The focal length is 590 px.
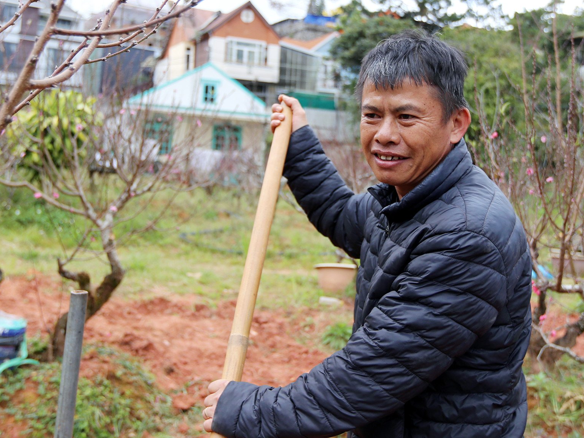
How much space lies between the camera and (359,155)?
9.40 meters

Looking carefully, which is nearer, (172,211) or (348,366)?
(348,366)

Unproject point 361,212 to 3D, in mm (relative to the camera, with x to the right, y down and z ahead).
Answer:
(258, -25, 2191)

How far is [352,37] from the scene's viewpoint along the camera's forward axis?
21.8 m

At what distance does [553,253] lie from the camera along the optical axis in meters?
4.91

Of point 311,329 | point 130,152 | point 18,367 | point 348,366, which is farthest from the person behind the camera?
point 311,329

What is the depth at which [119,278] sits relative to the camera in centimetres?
430

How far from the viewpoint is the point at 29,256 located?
7.44 meters

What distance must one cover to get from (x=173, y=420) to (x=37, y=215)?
6615 millimetres

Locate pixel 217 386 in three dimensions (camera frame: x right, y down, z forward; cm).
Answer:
(-20, 46, 163)

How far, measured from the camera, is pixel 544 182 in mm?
3711

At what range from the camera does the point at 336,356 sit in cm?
149

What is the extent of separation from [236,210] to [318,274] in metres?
5.58

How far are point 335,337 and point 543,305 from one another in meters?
1.99

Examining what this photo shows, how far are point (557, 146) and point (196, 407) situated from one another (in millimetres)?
2906

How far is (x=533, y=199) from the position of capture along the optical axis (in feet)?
15.6

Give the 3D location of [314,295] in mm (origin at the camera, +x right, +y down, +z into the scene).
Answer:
(268, 923, 7134)

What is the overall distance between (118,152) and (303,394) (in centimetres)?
406

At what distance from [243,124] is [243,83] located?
21.7 ft

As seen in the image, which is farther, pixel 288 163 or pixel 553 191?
pixel 553 191

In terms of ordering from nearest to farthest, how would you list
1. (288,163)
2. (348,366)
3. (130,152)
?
(348,366) < (288,163) < (130,152)

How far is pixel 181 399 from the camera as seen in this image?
4.23 meters

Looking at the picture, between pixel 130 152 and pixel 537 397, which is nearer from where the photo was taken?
pixel 537 397
